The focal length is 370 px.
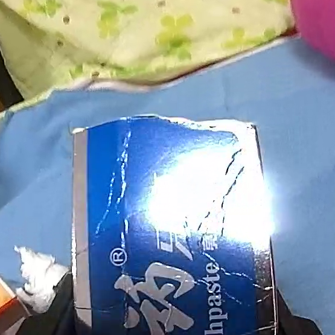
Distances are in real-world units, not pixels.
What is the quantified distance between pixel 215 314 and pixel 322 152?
296mm

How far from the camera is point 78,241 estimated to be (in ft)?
0.31

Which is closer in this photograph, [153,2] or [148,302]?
[148,302]

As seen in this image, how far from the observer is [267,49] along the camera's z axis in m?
0.67

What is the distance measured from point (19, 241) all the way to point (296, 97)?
16.78 inches

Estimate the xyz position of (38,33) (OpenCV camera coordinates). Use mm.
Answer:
(-389, -407, 1025)

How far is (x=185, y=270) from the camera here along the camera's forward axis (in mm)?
91

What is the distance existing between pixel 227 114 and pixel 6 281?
36.8 centimetres

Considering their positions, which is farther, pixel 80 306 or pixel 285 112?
pixel 285 112

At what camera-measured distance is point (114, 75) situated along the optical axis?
795 mm

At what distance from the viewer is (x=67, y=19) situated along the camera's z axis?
86.7cm

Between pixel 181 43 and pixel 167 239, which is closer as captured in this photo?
pixel 167 239

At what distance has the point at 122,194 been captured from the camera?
0.318 ft

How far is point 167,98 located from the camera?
667mm

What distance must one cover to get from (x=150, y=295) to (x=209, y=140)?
0.145 feet

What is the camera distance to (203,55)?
0.78 meters

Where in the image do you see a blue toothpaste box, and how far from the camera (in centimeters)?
(174, 272), 9.0 centimeters

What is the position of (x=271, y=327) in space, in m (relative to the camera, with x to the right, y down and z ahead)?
(0.027, 0.041, 0.088)
